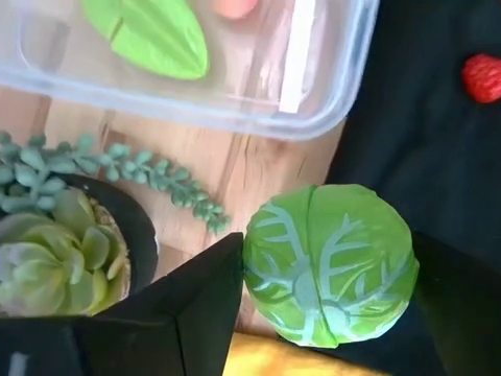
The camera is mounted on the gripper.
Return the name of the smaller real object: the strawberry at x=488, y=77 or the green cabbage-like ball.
The strawberry.
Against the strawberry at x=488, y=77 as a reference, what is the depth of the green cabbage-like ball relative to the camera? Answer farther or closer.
Closer.
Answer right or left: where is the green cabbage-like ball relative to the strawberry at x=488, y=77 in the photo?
Left.
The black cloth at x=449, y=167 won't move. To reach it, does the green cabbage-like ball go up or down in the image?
Up.
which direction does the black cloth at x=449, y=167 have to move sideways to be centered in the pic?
Left.
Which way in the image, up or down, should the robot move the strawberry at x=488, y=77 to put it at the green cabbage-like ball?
Down.
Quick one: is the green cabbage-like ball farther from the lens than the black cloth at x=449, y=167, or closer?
Closer.
